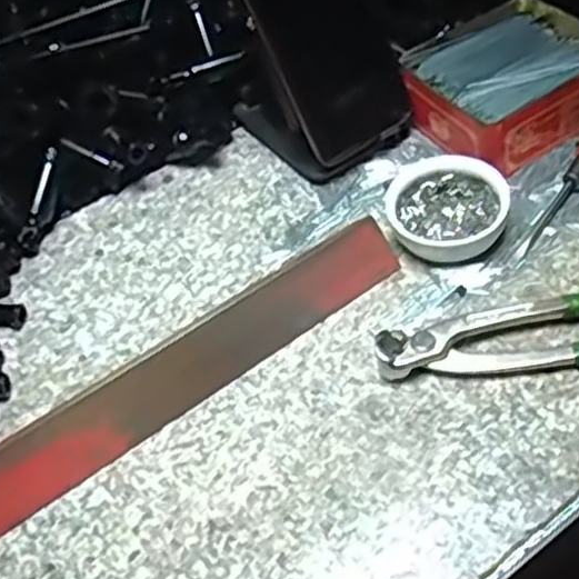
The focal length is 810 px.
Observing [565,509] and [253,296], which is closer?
[565,509]

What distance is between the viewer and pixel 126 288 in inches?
20.17

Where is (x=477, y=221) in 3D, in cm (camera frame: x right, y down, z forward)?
(11.1, -4.0, 47.1)

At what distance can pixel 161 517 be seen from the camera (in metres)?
0.408

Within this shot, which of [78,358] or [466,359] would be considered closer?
[466,359]

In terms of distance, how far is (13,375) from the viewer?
0.485 metres

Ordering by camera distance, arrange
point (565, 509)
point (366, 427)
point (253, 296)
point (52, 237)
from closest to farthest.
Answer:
point (565, 509) < point (366, 427) < point (253, 296) < point (52, 237)

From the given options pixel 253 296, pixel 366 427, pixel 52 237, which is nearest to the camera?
pixel 366 427

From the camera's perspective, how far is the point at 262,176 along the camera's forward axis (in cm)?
55.8

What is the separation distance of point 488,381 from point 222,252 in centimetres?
19.0

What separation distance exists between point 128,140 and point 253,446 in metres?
0.234

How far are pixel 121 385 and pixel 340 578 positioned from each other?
0.150 metres

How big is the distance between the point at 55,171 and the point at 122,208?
0.047 metres

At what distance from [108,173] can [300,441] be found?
0.250 meters

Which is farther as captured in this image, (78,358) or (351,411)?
(78,358)

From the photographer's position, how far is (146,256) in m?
0.528

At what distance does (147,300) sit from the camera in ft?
1.647

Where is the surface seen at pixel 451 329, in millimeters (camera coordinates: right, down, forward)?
(87, 22, 429)

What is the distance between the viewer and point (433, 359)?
42.0 centimetres

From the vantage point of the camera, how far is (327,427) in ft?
1.378

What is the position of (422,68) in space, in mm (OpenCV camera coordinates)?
(89, -147, 530)

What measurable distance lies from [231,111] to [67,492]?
0.296 metres

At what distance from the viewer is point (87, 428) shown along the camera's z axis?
0.428m
